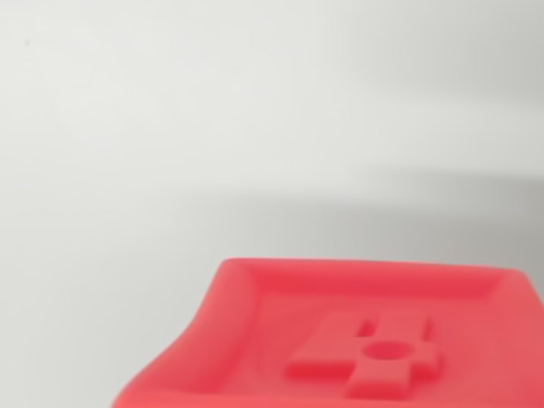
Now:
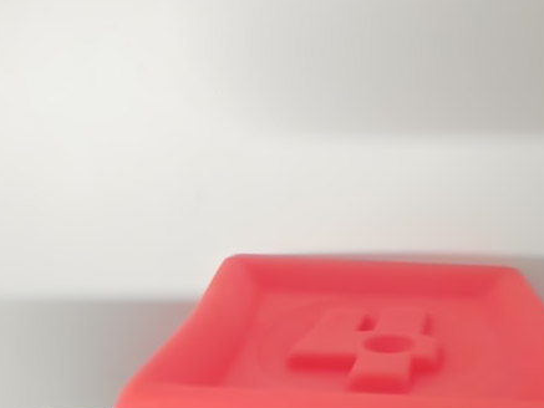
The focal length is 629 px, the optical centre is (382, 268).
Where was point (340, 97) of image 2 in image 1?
[447, 194]
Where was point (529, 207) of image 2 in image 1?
[530, 254]
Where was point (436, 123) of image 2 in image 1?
[490, 211]
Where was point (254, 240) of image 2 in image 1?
[394, 256]
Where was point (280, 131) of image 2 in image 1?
[416, 206]
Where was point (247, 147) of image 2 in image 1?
[398, 212]
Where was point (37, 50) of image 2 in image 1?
[308, 158]
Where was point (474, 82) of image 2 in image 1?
[511, 194]
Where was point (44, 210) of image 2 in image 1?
[294, 232]
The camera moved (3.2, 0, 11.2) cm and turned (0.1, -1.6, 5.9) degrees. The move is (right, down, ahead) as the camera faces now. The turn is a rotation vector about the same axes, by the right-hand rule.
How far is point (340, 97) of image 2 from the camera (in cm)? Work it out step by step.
In image 1: (447, 194)
Lens distortion: small
With the camera's turn undone = (447, 194) rotated by (-0.1, 1.6, -5.9) degrees = (457, 188)
Shift in x = 457 - 340 = 117 px
Pixels from centre = 457 - 382 = 75 px
Depth = (focal length * move right - pixels from centre * move ahead) / shift = (629 * 3.2 - 75 * 11.2) / 117 = (2012.8 - 840) / 117 = 1172.8 / 117 = 10.0 cm
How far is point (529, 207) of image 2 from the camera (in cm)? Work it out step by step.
In image 1: (530, 254)
Lens distortion: small
With the camera's turn undone = (530, 254) rotated by (-0.1, 1.6, -5.9) degrees = (546, 239)
Shift in y = 239 - 207 = 32 px
Pixels from centre = 239 - 268 = -29 px
Depth = (focal length * move down - pixels from centre * move ahead) / shift = (629 * 0 - (-29) * 11.2) / 32 = (0 - (-324.8)) / 32 = 324.8 / 32 = 10.2 cm
